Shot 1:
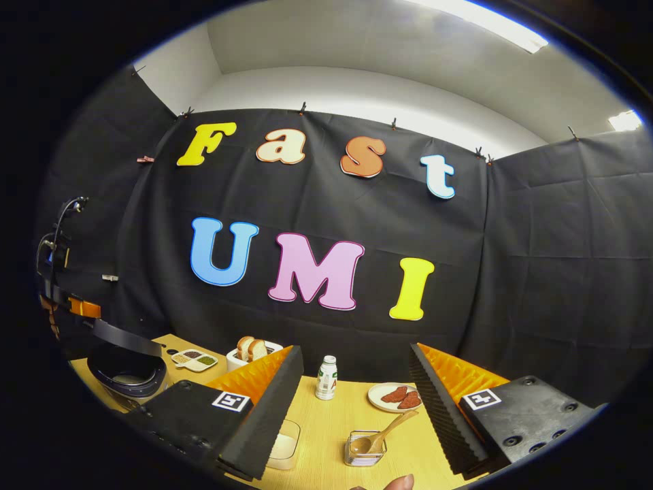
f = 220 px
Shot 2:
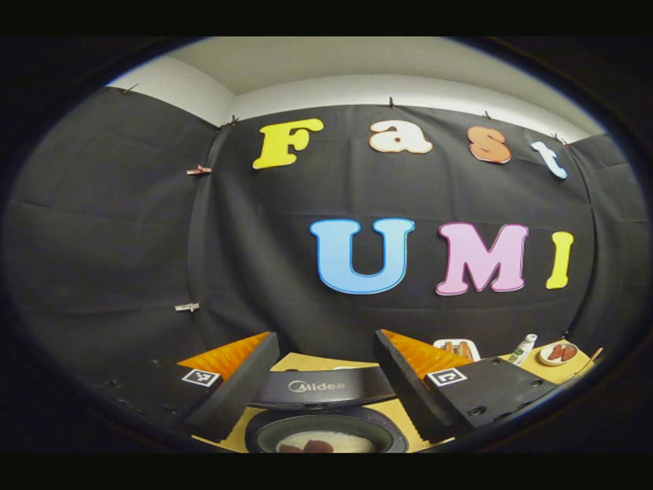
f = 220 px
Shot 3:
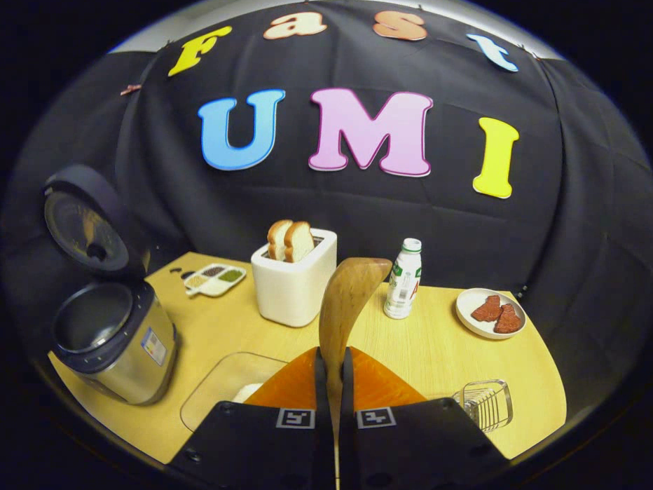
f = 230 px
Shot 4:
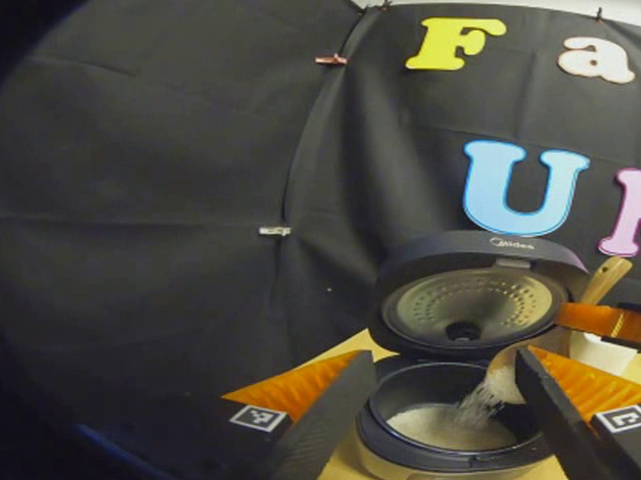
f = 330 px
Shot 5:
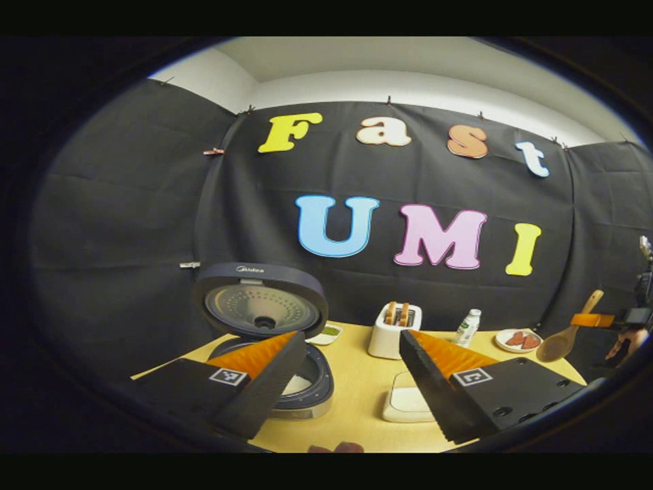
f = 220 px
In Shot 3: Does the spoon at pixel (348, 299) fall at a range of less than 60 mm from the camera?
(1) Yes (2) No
2
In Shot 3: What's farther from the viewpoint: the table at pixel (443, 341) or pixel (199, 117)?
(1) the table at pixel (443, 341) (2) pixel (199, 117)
2
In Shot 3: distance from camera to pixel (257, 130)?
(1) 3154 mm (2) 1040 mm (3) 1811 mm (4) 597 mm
4
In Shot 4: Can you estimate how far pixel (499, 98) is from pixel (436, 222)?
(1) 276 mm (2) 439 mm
2
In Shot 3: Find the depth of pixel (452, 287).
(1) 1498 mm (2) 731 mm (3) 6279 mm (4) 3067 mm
2
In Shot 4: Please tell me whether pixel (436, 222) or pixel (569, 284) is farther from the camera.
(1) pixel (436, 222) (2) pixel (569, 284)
1
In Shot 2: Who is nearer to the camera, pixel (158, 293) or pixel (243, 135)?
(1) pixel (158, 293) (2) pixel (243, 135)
1
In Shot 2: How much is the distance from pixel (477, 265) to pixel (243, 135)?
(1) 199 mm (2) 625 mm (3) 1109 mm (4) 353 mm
3
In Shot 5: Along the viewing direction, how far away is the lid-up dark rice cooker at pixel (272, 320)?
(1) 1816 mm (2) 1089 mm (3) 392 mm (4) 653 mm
3
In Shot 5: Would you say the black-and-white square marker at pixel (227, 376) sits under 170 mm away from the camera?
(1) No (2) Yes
2
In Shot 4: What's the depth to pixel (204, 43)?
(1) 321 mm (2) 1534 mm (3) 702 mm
3
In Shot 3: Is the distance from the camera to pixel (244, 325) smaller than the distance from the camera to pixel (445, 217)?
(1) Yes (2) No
1
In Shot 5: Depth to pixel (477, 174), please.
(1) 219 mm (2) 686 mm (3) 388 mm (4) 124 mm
2
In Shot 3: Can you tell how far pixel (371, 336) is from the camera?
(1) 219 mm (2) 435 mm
2
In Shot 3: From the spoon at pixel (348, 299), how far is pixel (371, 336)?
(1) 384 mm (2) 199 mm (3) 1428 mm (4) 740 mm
1
